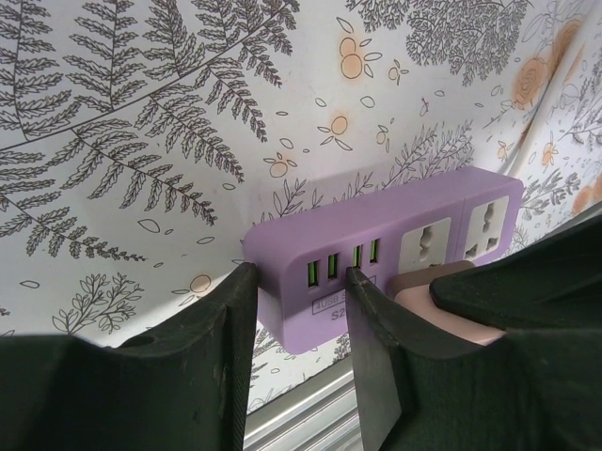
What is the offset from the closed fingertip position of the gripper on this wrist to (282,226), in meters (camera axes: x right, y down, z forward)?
(-0.007, -0.018, 0.003)

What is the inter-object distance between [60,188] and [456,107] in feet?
0.61

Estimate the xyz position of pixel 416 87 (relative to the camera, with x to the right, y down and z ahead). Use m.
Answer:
(0.057, -0.066, 0.176)

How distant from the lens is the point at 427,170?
20.2 cm

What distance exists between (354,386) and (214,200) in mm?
170

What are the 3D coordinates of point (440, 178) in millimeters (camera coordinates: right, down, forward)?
(79, -27, 204)

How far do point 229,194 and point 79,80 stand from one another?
0.197 ft

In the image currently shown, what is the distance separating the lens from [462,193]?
183 mm

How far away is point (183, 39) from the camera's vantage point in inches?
4.53

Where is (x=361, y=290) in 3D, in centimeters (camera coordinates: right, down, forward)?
(2.0, 2.0, 11.2)

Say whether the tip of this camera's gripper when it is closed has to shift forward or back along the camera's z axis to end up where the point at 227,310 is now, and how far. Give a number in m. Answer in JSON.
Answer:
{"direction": "back", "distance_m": 0.054}

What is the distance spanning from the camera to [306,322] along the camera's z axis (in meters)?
0.15

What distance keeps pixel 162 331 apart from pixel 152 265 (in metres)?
0.06

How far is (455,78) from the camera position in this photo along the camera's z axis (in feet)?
0.62

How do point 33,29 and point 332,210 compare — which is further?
point 332,210

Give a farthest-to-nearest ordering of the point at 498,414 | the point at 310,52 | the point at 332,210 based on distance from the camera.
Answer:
the point at 332,210 > the point at 310,52 > the point at 498,414

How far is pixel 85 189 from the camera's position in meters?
0.12

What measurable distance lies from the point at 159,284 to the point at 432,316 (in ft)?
0.35

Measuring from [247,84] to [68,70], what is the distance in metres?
0.06

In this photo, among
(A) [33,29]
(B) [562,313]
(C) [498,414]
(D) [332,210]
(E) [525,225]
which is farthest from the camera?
(E) [525,225]

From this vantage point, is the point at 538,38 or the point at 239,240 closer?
the point at 239,240

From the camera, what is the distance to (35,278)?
0.12 metres

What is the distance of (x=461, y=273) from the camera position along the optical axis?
148mm

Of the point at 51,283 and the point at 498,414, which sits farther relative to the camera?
the point at 51,283

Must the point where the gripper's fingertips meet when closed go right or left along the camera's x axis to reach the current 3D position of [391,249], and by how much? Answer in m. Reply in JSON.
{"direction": "right", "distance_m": 0.040}

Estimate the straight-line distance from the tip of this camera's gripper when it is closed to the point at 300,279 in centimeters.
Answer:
1.2

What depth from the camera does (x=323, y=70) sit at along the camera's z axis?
146 millimetres
